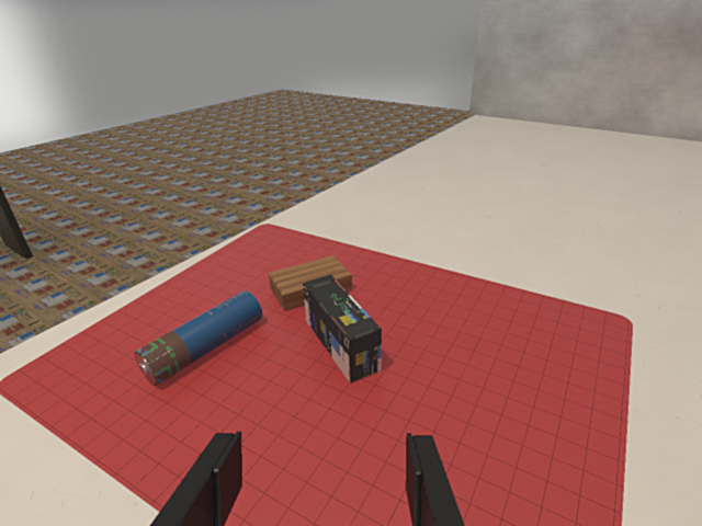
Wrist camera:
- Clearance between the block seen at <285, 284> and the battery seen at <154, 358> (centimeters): 1.6 centimeters
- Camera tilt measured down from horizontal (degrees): 31°
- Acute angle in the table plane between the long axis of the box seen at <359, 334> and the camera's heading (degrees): 27°
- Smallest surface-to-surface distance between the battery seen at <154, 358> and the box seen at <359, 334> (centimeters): 2.6 centimeters
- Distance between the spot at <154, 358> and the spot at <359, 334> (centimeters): 10.4 centimeters
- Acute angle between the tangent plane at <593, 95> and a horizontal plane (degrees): 90°
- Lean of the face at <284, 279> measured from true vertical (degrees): 90°
